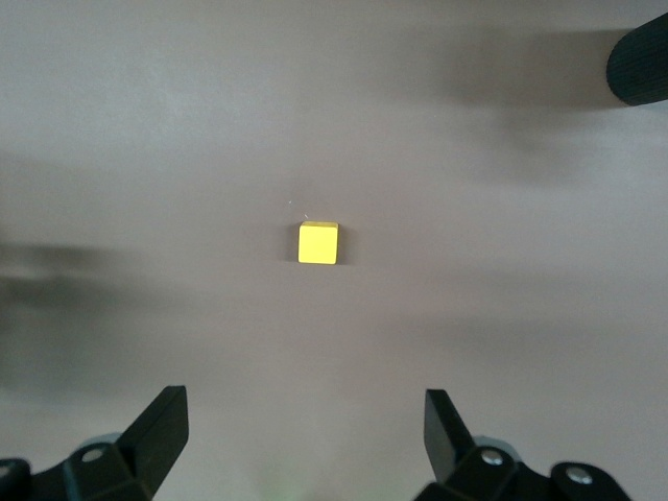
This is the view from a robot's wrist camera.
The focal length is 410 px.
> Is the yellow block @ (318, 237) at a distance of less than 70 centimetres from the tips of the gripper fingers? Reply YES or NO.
YES
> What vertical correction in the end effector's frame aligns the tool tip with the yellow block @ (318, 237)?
up: 3.6 centimetres
